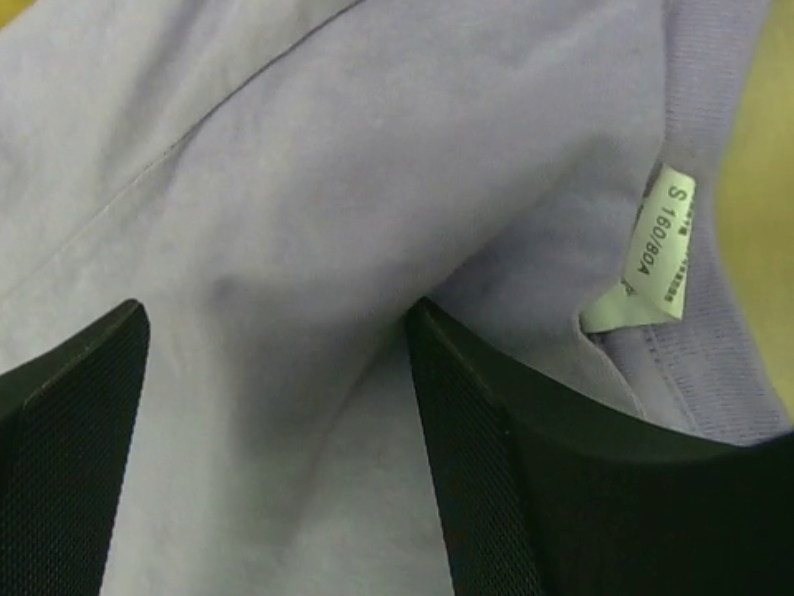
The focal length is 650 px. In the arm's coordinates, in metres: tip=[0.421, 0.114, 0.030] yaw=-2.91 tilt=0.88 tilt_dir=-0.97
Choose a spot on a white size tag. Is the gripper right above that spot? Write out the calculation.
White size tag: pixel (647, 295)
Going straight down, the gripper lands at: (280, 311)
Offset right in the picture ≈ 0.077 m
Offset up in the picture ≈ 0.007 m
Picture right, in the arm's axes = (cos(yaw), sin(yaw)) = (cos(-2.91), sin(-2.91)) = (-0.973, -0.230)
Picture up, in the arm's axes = (-sin(yaw), cos(yaw)) = (0.230, -0.973)
Move = offset right × picture right + offset up × picture up = 0.077 × (-0.973, -0.230) + 0.007 × (0.230, -0.973) = (-0.073, -0.025) m
Target = tip + move = (0.421, 0.114) + (-0.073, -0.025) = (0.348, 0.089) m
Distance to move = √((-0.073)² + (-0.025)²) = 0.077 m
Lined up (within 0.02 m)? 0.077 ≥ 0.02, so no
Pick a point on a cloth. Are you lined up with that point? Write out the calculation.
Cloth: pixel (290, 113)
Going straight down, the gripper lands at: (280, 311)
Offset right in the picture ≈ 0.004 m
Offset up in the picture ≈ 0.045 m
Picture right, in the arm's axes = (cos(yaw), sin(yaw)) = (cos(-2.91), sin(-2.91)) = (-0.973, -0.230)
Picture up, in the arm's axes = (-sin(yaw), cos(yaw)) = (0.230, -0.973)
Move = offset right × picture right + offset up × picture up = 0.004 × (-0.973, -0.230) + 0.045 × (0.230, -0.973) = (0.006, -0.045) m
Target = tip + move = (0.421, 0.114) + (0.006, -0.045) = (0.427, 0.069) m
Distance to move = √(0.006² + (-0.045)²) = 0.045 m
Lined up (within 0.02 m)? 0.045 ≥ 0.02, so no
